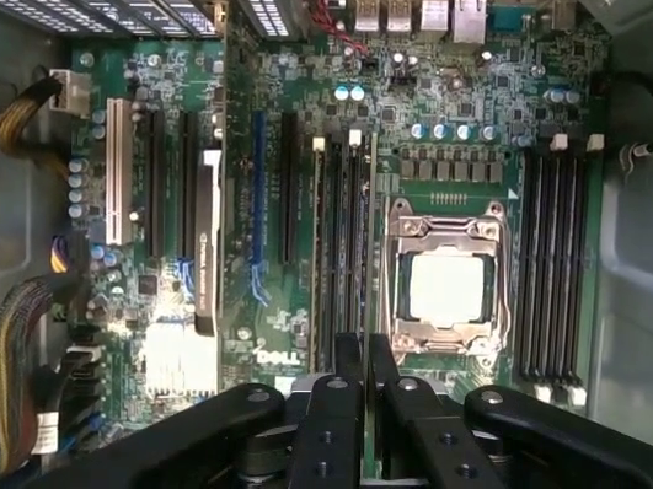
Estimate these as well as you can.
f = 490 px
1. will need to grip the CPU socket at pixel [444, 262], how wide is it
about 7.3 cm
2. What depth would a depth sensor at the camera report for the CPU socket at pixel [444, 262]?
about 28.6 cm
